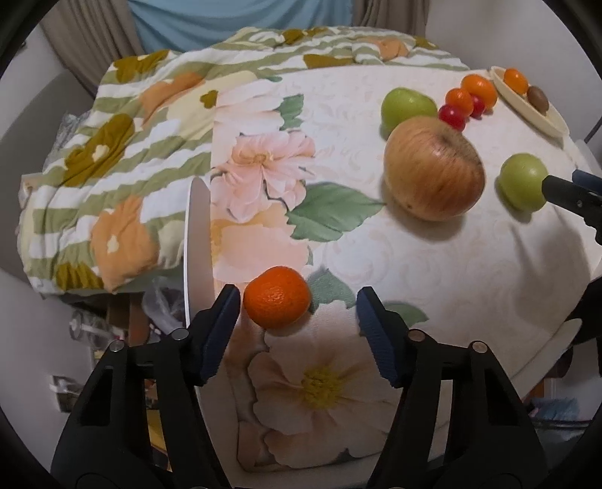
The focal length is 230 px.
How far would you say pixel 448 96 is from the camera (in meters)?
0.194

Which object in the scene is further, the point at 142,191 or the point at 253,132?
the point at 142,191

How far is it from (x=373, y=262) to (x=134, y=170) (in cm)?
63.4

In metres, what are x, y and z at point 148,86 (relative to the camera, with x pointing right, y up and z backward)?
(-0.549, 0.522, -0.585)

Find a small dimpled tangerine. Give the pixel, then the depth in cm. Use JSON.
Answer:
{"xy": [277, 301], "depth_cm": 10.9}

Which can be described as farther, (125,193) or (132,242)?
(125,193)

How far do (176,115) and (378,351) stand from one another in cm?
68.8

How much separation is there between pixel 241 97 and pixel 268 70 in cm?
46.0

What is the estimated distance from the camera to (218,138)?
0.687 feet

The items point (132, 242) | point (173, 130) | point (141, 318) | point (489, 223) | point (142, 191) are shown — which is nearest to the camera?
point (489, 223)

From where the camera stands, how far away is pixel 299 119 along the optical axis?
8.43 inches

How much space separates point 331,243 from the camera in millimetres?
152

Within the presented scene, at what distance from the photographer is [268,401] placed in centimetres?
10.8

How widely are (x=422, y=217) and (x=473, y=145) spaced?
14.6cm

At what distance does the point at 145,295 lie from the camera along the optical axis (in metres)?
0.518

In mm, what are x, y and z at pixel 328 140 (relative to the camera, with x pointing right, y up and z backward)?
(26, 80, -196)

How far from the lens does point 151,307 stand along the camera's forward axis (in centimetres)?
50.6

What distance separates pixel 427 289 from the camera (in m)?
0.130
